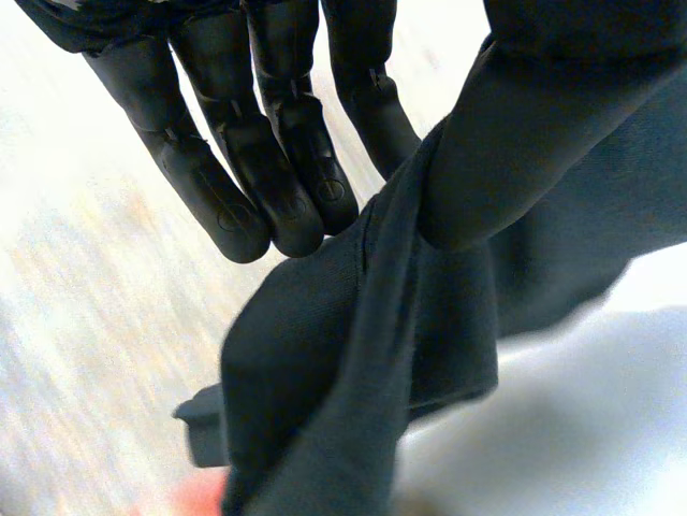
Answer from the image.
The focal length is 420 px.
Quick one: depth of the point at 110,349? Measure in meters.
It's roughly 0.50 meters from the lens.
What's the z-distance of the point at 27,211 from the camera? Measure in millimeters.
472 millimeters.
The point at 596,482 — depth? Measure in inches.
Looks like 12 inches.
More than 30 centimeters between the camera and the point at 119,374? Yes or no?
Yes
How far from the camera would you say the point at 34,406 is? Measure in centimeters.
The depth is 49 centimeters.
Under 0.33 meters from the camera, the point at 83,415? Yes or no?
No
